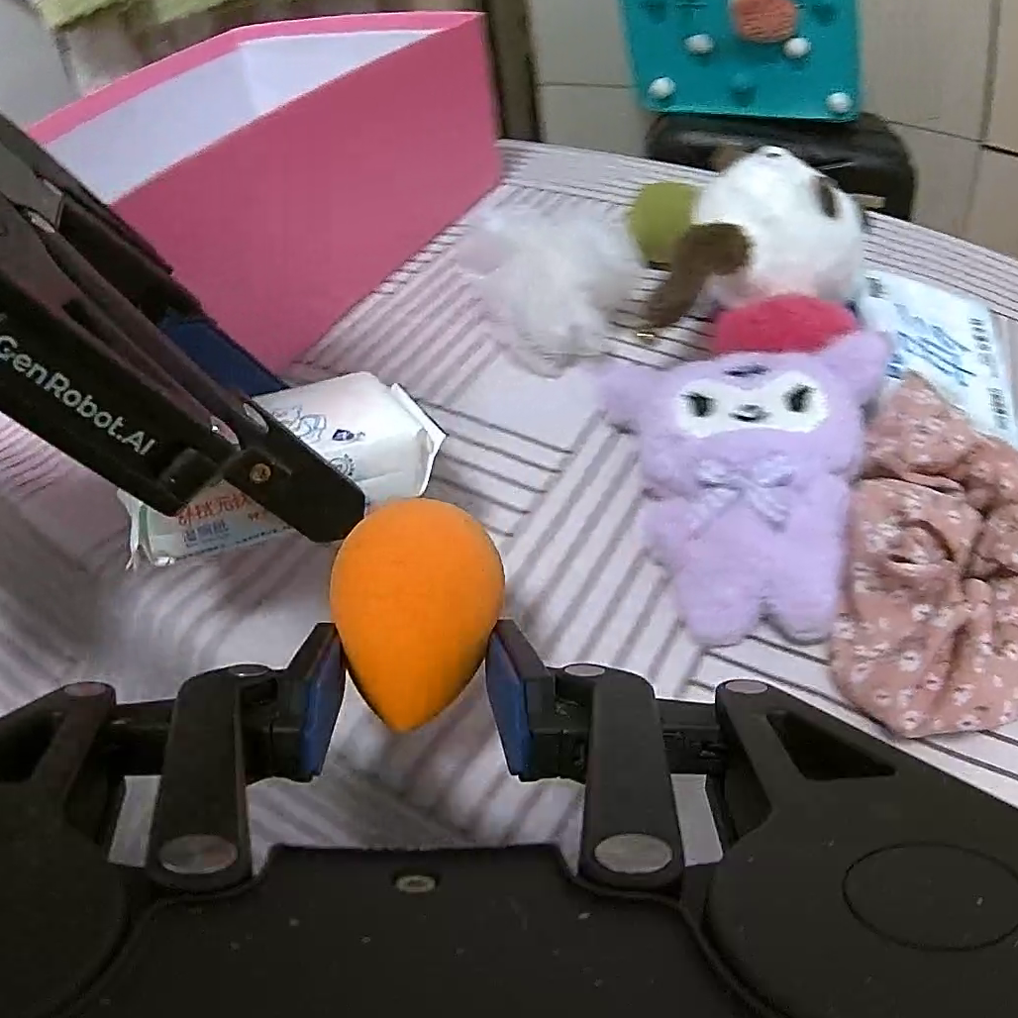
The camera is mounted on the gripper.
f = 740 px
What's the 3D distance the floral pink cloth at pixel (972, 577) to the purple plush at pixel (753, 444)? Reply in plain English. Answer: Roughly 7.6 cm in a straight line.
Camera-wise, the orange sponge at pixel (417, 577) or the pink box at pixel (285, 161), which is closer? Reply in plain English. Answer: Should be the orange sponge.
For my lab report, what is the width of the orange sponge at pixel (417, 577)? Reply in plain English. Answer: Just about 4.0 cm.
What depth does the camera see the floral pink cloth at pixel (972, 577) at? Reply in plain English. Answer: Looks like 15.8 cm.
